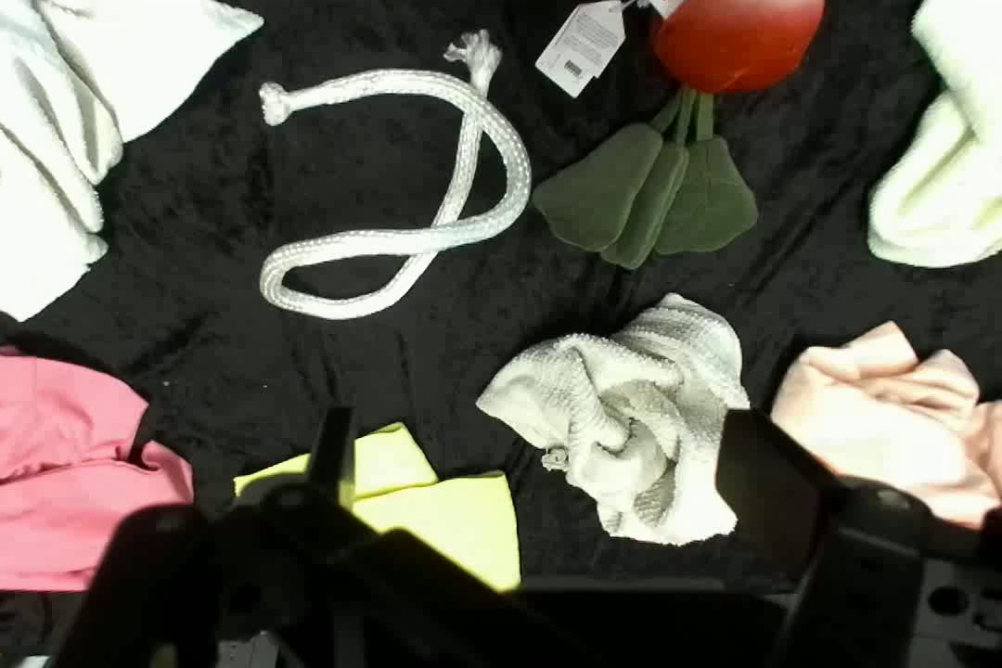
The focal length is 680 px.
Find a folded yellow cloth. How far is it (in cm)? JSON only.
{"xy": [464, 529], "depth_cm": 56.6}
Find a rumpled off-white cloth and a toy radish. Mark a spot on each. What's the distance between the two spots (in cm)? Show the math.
Rumpled off-white cloth: at (632, 417), depth ≈ 46.1 cm
Toy radish: at (700, 185), depth ≈ 41.9 cm
Gap in the image plane ≈ 15.1 cm
Depth gap = 46.1 − 41.9 = 4.2 cm
Distance = √(gap in the image plane² + depth gap²) = √(15.1² + 4.2²) = 15.7 cm
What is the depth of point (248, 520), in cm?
11.5
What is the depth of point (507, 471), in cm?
55.4
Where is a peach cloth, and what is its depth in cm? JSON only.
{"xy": [872, 428], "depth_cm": 47.4}
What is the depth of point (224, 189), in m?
0.443
